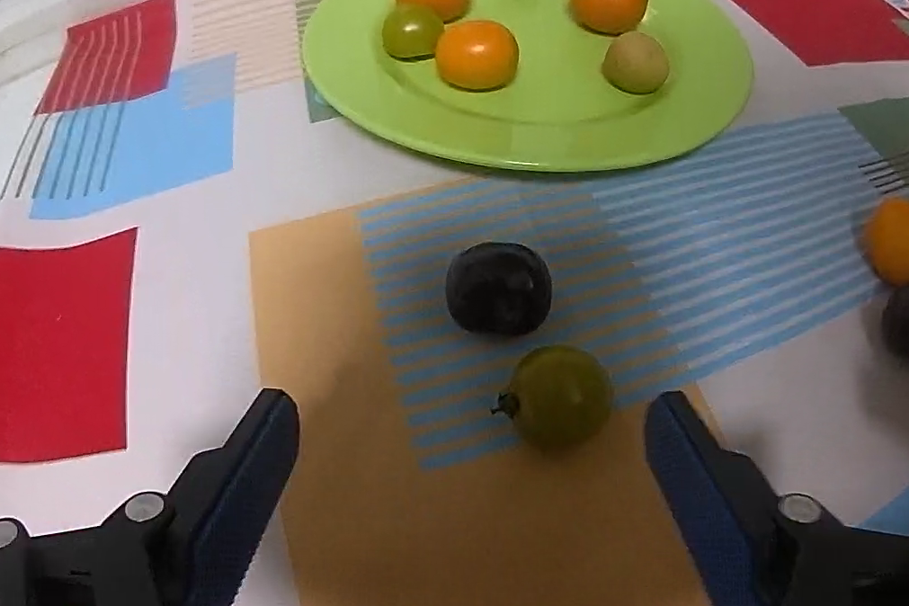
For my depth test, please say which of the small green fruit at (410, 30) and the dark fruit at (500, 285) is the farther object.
The small green fruit
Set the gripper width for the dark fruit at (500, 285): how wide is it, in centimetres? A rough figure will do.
3 centimetres
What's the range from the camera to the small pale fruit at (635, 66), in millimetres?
219 millimetres
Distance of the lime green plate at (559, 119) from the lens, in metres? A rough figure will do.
0.22 metres
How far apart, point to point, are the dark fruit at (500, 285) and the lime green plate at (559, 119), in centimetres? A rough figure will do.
10 centimetres
